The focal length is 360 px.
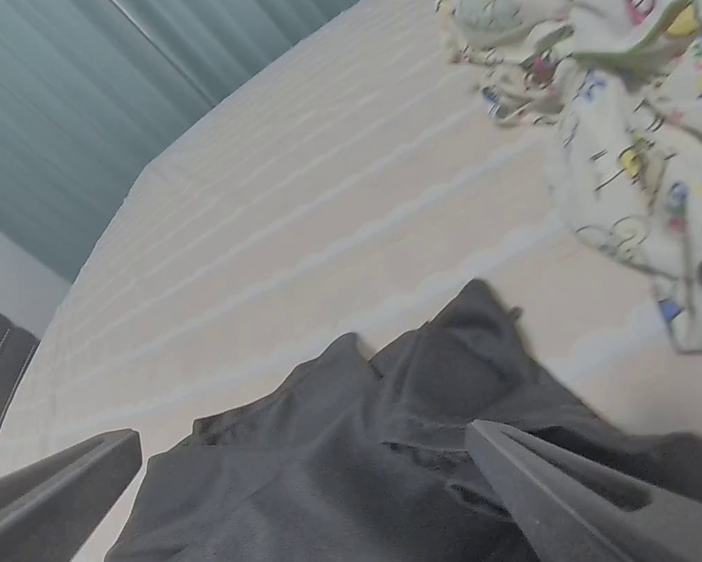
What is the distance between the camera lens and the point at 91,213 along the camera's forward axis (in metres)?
1.65

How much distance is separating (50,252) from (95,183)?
71.9 cm

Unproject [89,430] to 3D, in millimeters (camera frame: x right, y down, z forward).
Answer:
(-294, 180, 330)

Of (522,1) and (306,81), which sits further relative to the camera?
(306,81)

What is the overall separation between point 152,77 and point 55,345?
48.15 inches

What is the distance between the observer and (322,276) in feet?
0.90

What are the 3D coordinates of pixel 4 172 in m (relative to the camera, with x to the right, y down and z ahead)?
(-1.884, -0.576, 1.343)

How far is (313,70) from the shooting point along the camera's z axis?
25.74 inches

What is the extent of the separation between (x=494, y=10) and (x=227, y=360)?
32.4 cm

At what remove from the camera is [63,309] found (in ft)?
2.31

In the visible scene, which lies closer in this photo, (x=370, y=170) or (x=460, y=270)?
(x=460, y=270)

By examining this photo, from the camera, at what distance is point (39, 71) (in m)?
1.07

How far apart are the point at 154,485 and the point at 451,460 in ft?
0.65

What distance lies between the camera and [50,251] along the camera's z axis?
1.77 meters

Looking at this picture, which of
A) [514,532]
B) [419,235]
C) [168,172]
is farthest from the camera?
[168,172]

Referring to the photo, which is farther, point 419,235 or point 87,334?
point 87,334

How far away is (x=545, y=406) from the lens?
13.3 cm

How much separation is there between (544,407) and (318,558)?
110mm

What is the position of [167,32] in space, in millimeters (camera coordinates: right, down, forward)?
(-712, -1001, 1112)

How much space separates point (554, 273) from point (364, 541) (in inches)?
6.03

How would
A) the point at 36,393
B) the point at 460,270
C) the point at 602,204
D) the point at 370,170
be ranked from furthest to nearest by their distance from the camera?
1. the point at 36,393
2. the point at 370,170
3. the point at 460,270
4. the point at 602,204

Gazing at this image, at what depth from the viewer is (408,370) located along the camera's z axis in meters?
0.17

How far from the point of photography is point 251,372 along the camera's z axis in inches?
9.91
